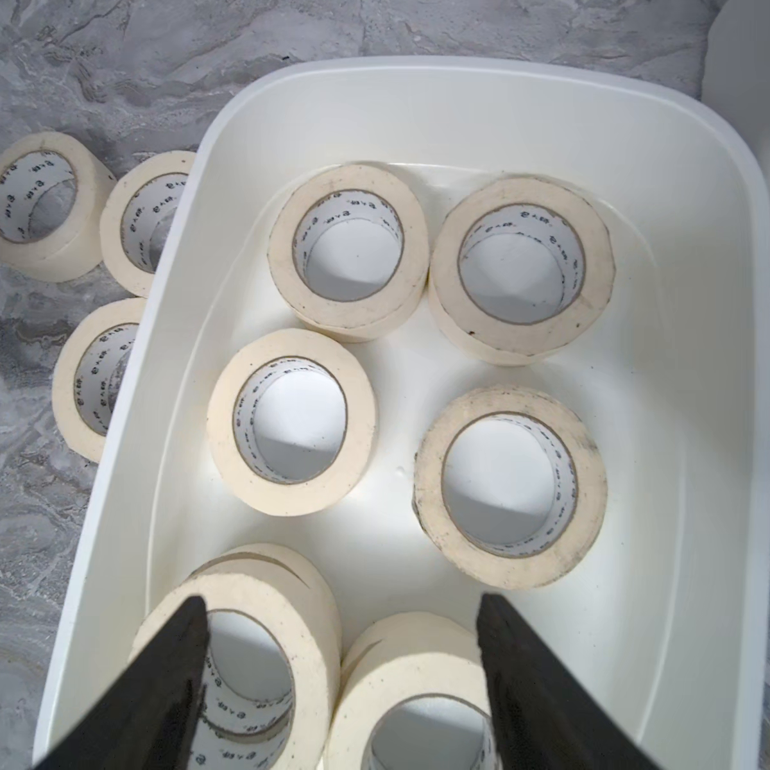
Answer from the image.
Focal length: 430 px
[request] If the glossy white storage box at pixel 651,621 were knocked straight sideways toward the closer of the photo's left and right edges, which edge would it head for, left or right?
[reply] right
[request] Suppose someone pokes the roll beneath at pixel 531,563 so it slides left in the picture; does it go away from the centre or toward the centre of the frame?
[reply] toward the centre
